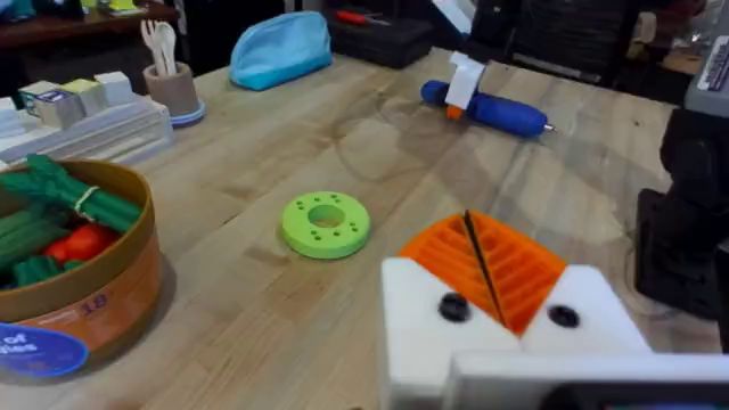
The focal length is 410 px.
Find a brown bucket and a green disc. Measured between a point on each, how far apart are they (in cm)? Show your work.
Brown bucket: at (92, 303), depth ≈ 25.5 cm
Green disc: at (325, 221), depth ≈ 43.2 cm
Difference across the image ≈ 13.5 cm
Depth difference = 43.2 − 25.5 = 17.7 cm
Straight-line distance = √(difference across the image² + depth difference²) = √(13.5² + 17.7²) = 22.3 cm
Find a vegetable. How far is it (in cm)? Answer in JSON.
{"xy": [92, 238], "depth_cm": 30.1}
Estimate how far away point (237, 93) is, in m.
0.673
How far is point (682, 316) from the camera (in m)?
0.377
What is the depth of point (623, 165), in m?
0.592
